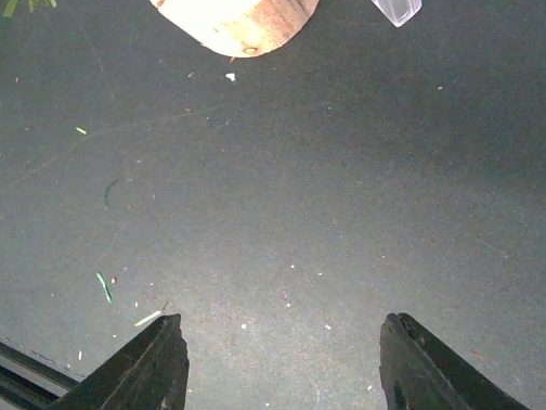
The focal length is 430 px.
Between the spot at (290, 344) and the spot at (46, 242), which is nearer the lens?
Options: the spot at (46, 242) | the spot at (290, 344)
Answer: the spot at (290, 344)
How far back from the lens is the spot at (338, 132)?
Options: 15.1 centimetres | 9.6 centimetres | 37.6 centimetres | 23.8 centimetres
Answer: 23.8 centimetres
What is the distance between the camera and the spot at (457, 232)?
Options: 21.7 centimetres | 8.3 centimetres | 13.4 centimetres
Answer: 21.7 centimetres
